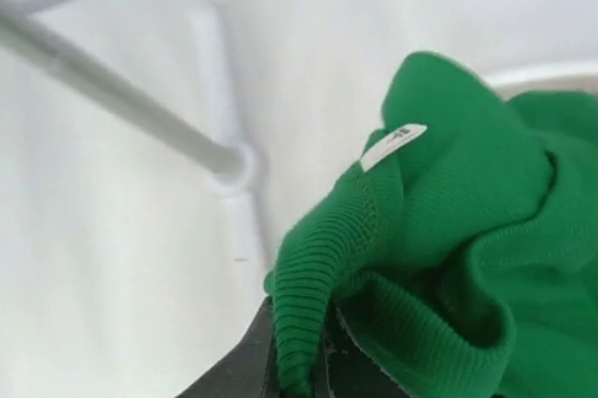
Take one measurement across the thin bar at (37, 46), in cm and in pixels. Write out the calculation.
True size ≈ 2.1 cm
Edges: (28, 62), (48, 30)
Size in pixels = √((48 − 28)² + (62 − 30)²) = 38 px
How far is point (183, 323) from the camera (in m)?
0.540
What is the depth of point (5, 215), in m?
0.618
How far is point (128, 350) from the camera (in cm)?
54.8
